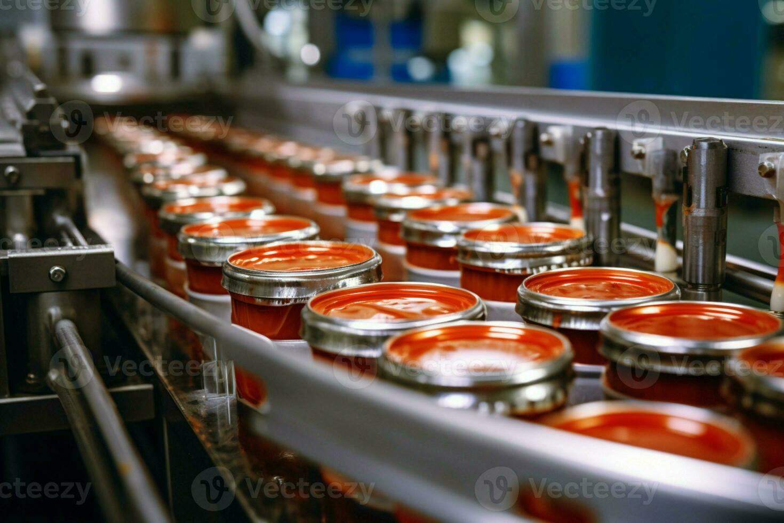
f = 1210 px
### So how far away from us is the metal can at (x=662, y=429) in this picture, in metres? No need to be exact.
About 0.46 m.

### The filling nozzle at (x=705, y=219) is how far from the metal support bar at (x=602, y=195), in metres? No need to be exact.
About 0.11 m.

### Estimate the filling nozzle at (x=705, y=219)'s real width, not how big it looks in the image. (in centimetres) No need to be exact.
About 2 cm.

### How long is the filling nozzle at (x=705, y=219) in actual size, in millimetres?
About 82 mm.

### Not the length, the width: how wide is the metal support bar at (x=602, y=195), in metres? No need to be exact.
About 0.02 m.

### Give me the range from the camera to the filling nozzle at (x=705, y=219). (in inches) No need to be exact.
About 24 in.

